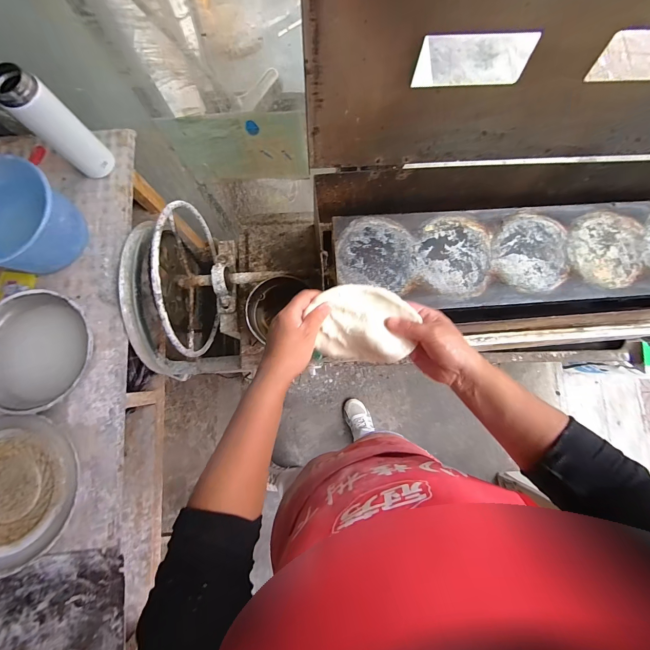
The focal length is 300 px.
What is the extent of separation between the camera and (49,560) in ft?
1.61

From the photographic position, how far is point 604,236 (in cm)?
58.7

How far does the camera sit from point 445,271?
572mm

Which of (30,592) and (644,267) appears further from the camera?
(644,267)

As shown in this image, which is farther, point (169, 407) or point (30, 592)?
point (169, 407)

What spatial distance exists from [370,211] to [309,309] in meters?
0.35

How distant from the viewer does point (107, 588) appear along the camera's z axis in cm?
48.5

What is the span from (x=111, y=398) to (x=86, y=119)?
52.6cm

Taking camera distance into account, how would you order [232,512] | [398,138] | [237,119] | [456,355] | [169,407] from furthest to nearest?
[169,407]
[237,119]
[398,138]
[456,355]
[232,512]

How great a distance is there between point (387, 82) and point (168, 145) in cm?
54.4

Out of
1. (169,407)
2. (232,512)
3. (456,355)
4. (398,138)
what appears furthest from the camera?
(169,407)

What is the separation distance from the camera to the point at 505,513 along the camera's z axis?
237mm

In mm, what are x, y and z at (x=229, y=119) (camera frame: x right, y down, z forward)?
(-194, -417, 606)

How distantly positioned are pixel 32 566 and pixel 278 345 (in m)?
0.55

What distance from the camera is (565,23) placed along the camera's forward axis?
345 mm

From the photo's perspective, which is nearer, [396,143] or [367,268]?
[396,143]

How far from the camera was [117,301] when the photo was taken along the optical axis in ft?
1.82

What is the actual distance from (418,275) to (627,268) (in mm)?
425

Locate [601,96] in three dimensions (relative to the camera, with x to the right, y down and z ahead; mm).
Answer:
(392, -325, 417)

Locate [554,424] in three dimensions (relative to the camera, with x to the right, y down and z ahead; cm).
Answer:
(24.8, 10.7, 32.8)

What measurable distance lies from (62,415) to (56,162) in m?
0.49

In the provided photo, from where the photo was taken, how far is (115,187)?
59.6 cm

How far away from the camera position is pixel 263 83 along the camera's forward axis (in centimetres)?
97.5
